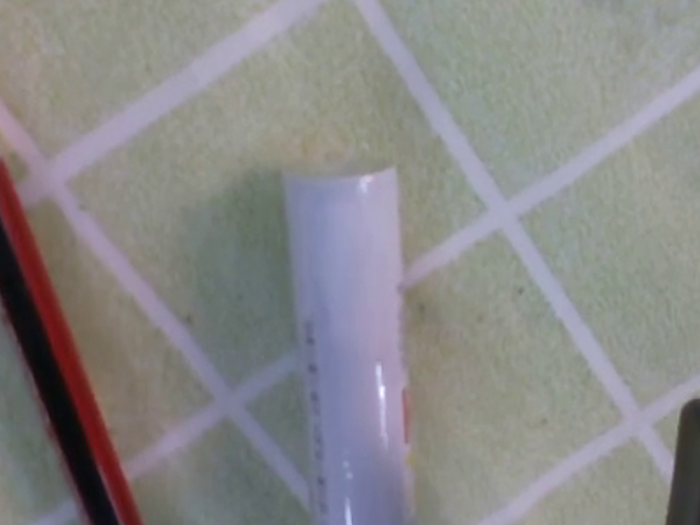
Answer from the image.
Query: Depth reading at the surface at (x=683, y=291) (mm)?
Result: Its depth is about 153 millimetres.
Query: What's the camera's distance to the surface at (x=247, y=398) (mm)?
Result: Approximately 152 millimetres.
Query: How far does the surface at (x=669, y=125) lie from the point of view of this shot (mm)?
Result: Around 147 millimetres.
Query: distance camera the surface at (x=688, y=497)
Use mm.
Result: Looks like 113 millimetres.
